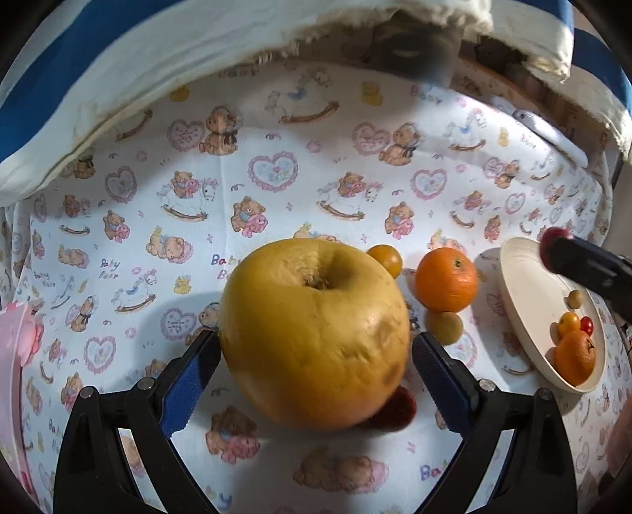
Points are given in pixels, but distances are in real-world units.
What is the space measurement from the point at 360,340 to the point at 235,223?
0.504 feet

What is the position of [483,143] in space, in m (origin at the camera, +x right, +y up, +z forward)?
(0.146, 0.104, 0.153)

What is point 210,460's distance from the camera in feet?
0.291

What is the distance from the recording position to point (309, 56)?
0.132 metres

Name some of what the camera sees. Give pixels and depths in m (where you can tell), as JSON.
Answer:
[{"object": "big yellow fruit", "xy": [316, 336], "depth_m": 0.070}, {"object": "pink box", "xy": [12, 380]}, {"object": "red fruit", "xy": [399, 407], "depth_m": 0.112}, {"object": "red tomato", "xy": [587, 325]}, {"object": "plate", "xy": [525, 301]}]

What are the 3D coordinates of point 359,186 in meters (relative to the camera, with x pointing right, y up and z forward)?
(0.035, 0.062, 0.184)

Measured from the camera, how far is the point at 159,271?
0.576 feet

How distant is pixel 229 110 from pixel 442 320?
200 mm

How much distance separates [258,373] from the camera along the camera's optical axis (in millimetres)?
74

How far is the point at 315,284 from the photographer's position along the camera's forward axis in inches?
3.87

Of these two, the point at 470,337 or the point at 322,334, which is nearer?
the point at 322,334

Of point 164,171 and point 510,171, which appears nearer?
point 164,171

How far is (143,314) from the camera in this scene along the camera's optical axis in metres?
0.146

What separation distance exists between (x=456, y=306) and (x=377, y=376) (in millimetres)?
104

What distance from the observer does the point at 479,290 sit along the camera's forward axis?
0.184 metres

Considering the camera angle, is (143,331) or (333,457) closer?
(333,457)

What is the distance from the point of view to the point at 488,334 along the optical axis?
0.152 m

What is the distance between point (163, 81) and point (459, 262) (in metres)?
0.206
